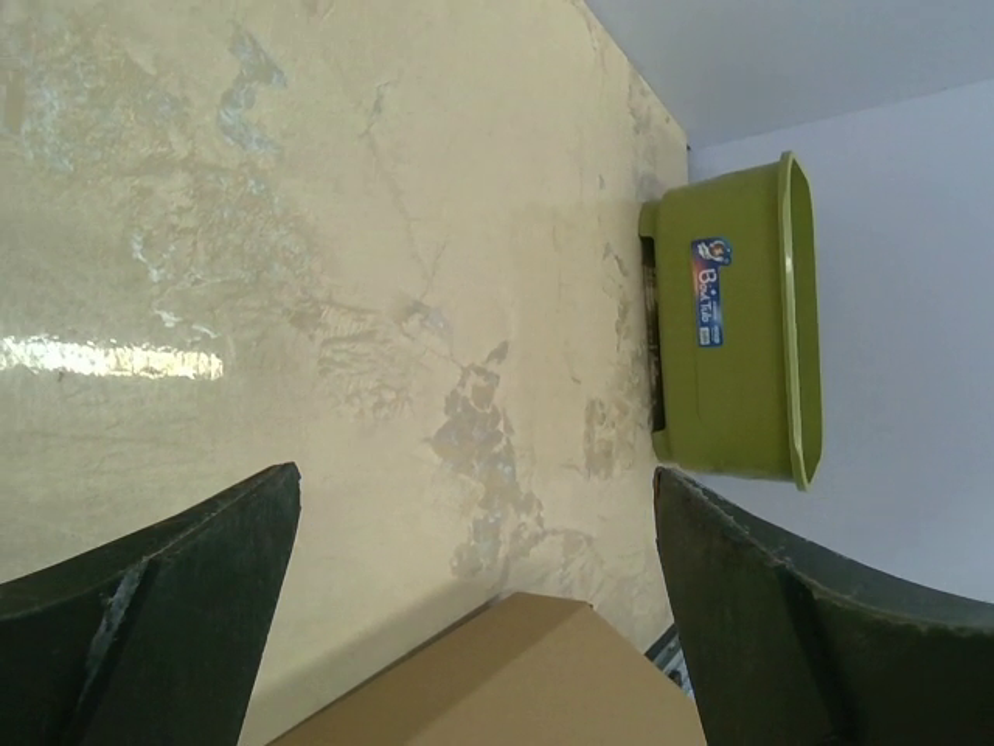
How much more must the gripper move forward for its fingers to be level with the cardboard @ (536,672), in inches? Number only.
0.8
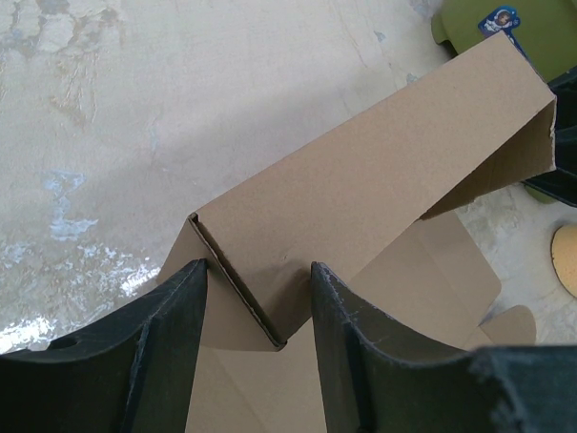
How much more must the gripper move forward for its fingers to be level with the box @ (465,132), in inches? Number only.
3.6
